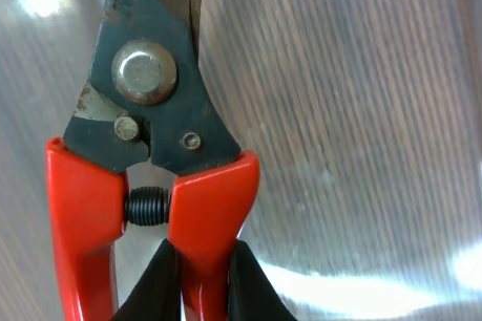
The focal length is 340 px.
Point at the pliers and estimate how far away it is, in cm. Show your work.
Position in the image: (144, 116)
Endpoints: (46, 166), (225, 127)
Span in pixels = √((225 - 46)² + (166 - 127)²) = 183 px
Real span ≈ 4.1 cm
Depth = focal length × real span / span in pixels = 340 × 4.1 / 183 = 7.6 cm
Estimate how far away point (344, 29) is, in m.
0.11
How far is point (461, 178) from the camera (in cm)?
11.1
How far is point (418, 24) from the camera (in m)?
0.10
